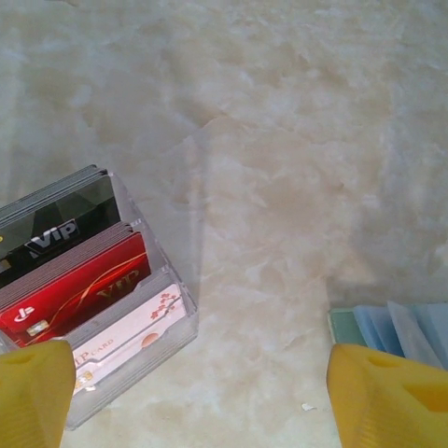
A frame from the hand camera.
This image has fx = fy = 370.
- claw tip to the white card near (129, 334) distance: 139 mm
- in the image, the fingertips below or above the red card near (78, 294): below
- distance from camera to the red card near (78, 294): 210 mm
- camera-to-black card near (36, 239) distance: 204 mm
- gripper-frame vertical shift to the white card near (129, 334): 84 mm down
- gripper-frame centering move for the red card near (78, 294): 70 mm to the left / 55 mm down
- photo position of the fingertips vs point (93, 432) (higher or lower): higher
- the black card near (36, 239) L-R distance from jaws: 91 mm to the left
